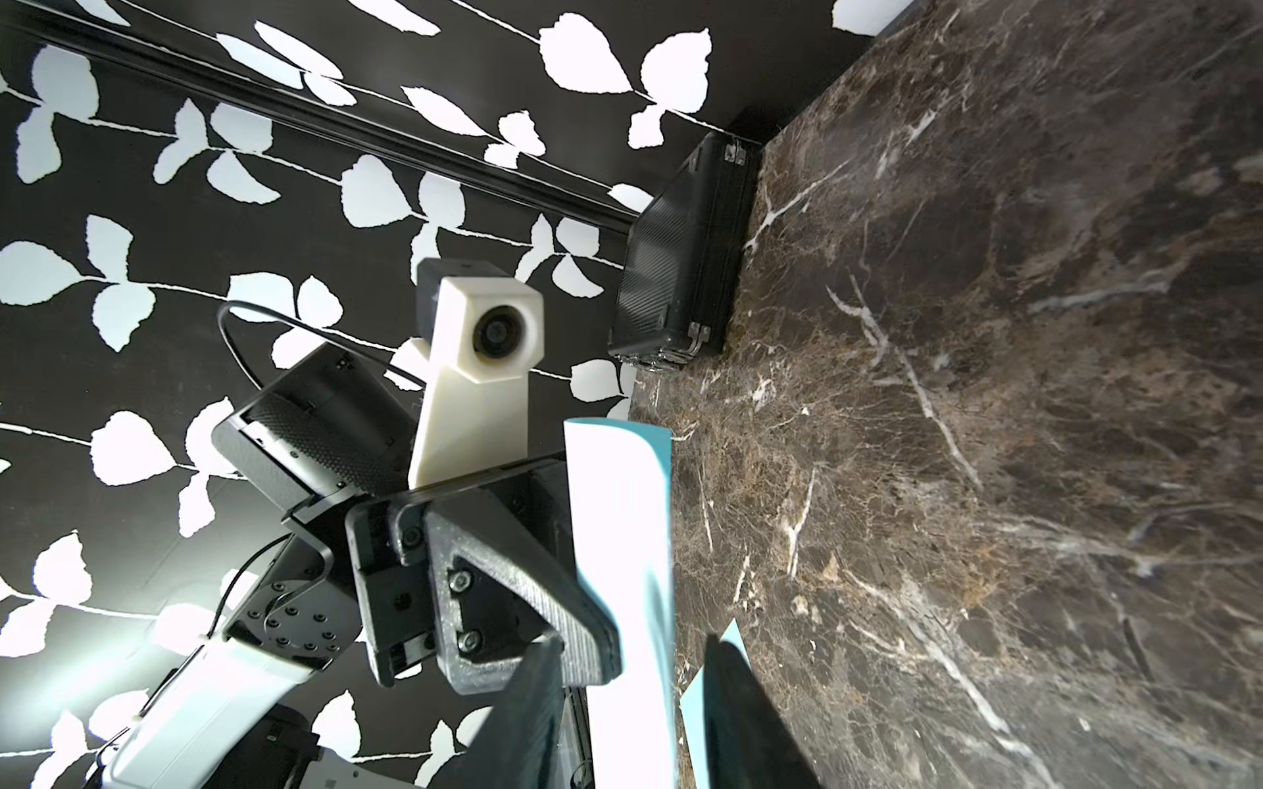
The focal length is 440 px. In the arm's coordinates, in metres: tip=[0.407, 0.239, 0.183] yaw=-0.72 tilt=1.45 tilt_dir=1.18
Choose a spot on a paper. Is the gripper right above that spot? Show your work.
Paper: pixel (616, 520)
Spot straight below the gripper: (1142, 725)
Error right in the picture ≈ 0.001 m
Error up in the picture ≈ 0.029 m
Picture right, in the arm's axes = (cos(yaw), sin(yaw)) = (cos(-0.72), sin(-0.72)) = (0.752, -0.659)
Picture up, in the arm's axes = (-sin(yaw), cos(yaw)) = (0.659, 0.752)
Move = error right * picture right + error up * picture up = 0.001 * (0.752, -0.659) + 0.029 * (0.659, 0.752) = (0.020, 0.021) m
Goal = tip + move = (0.407, 0.239) + (0.020, 0.021) = (0.427, 0.260) m
Length of the move = sqrt(0.020^2 + 0.021^2) = 0.029 m
Lined up (within 0.02 m)? 0.029 >= 0.02, so no
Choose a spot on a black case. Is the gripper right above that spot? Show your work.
Black case: pixel (683, 260)
Spot straight below the gripper: (1142, 725)
Error right in the picture ≈ -0.102 m
Error up in the picture ≈ 0.377 m
Picture right, in the arm's axes = (cos(yaw), sin(yaw)) = (cos(-0.72), sin(-0.72)) = (0.752, -0.659)
Picture up, in the arm's axes = (-sin(yaw), cos(yaw)) = (0.659, 0.752)
Move = error right * picture right + error up * picture up = -0.102 * (0.752, -0.659) + 0.377 * (0.659, 0.752) = (0.172, 0.351) m
Goal = tip + move = (0.407, 0.239) + (0.172, 0.351) = (0.579, 0.590) m
Length of the move = sqrt(0.172^2 + 0.351^2) = 0.391 m
Lined up (within 0.02 m)? 0.391 >= 0.02, so no
